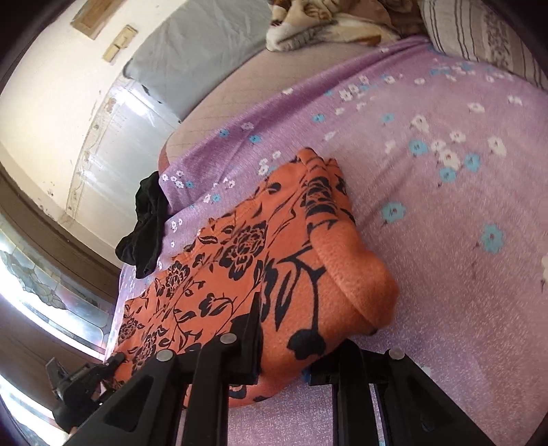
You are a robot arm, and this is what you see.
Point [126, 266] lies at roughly 729 mm from the camera.
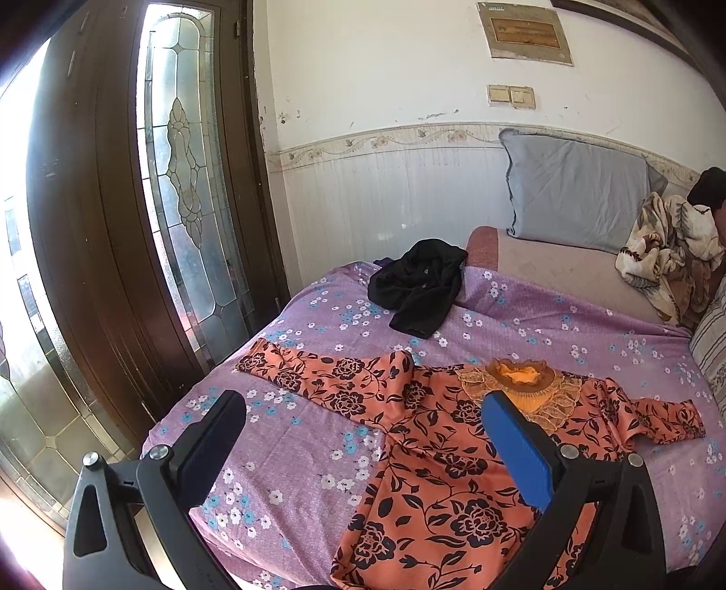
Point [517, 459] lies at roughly 76 mm from the camera.
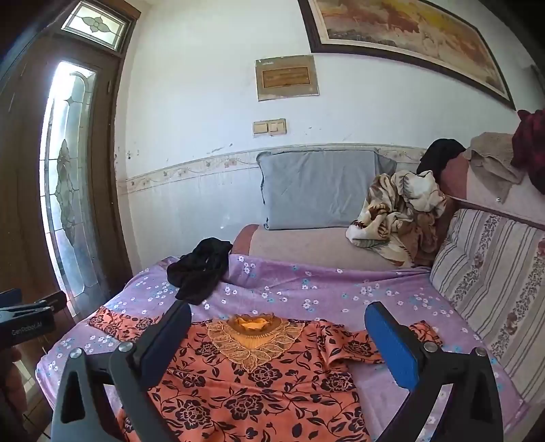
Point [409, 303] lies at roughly 568 mm from the camera.
